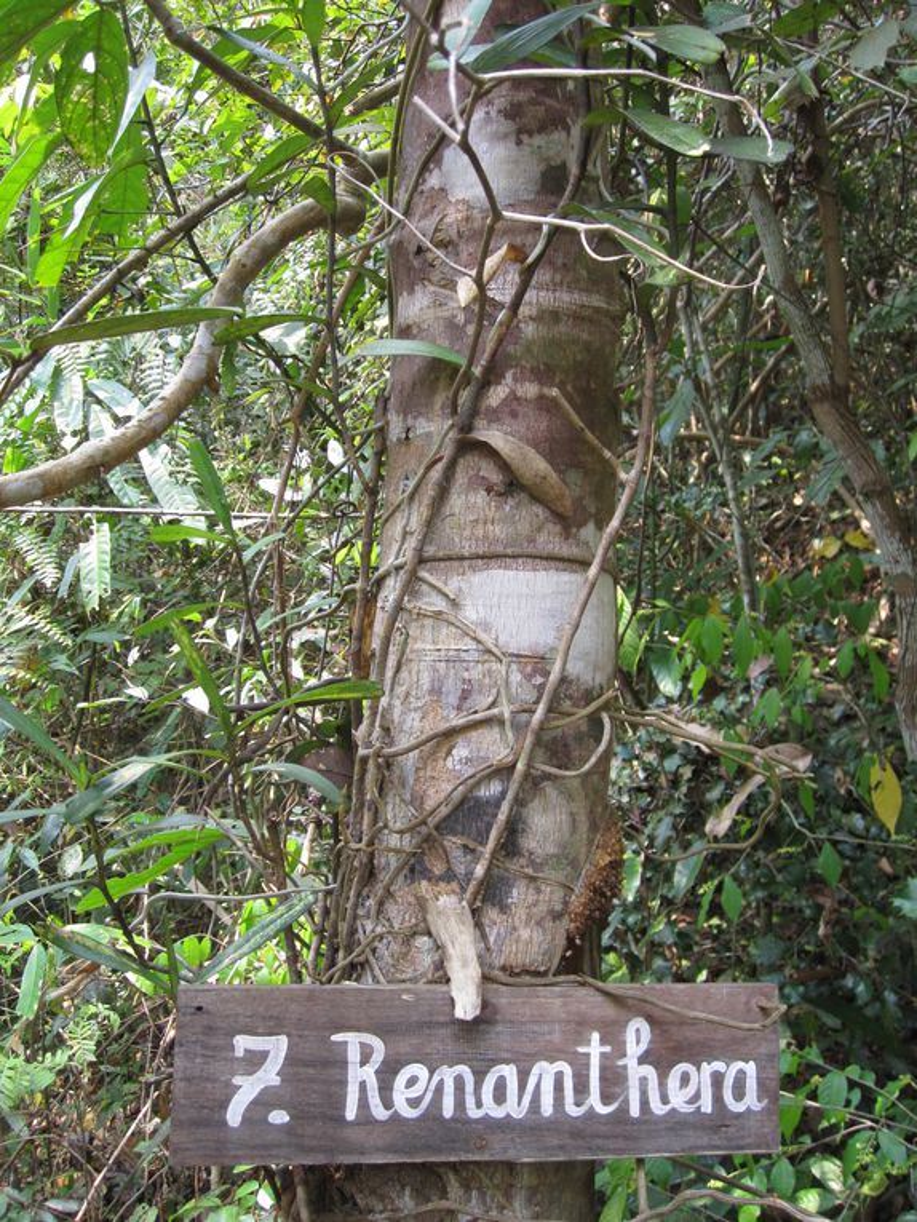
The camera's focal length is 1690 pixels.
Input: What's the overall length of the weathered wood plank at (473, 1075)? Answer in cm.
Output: 41.7 centimetres end to end.
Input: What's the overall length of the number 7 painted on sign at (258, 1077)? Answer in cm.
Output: 6.7 centimetres end to end.
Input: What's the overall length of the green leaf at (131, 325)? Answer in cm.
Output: 15.5 centimetres end to end.
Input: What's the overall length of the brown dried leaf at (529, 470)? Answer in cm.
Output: 9.0 centimetres end to end.
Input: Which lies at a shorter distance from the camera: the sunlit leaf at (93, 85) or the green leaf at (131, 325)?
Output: The green leaf, it seems.
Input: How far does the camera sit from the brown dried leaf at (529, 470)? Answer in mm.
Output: The camera is 1284 millimetres from the brown dried leaf at (529, 470).
